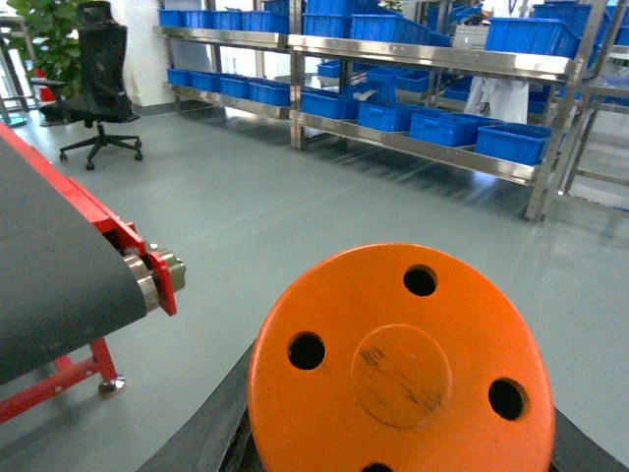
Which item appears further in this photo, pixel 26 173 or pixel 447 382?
pixel 26 173

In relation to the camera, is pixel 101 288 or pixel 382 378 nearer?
pixel 382 378

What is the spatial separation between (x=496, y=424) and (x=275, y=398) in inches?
1.52

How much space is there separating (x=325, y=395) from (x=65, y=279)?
512 mm

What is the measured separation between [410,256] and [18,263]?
0.586 meters

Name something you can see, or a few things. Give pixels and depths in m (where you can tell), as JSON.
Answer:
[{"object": "plant", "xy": [39, 29]}, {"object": "orange cap", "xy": [398, 364], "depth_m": 0.072}]

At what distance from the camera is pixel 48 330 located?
44.6cm

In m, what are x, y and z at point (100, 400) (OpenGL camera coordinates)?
(-0.702, -0.496, -1.252)

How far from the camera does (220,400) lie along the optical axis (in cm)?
7.3

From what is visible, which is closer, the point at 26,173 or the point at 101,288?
the point at 101,288

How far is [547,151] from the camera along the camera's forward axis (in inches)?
86.84

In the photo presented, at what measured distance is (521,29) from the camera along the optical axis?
1.979m

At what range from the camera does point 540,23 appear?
1.921 m

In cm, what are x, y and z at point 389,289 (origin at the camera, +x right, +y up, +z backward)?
(1.2, -0.8, -7.1)

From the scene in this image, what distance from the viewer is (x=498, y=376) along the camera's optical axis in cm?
6.9

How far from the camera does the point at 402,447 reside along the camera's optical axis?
0.068m

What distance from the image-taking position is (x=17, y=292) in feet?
1.479
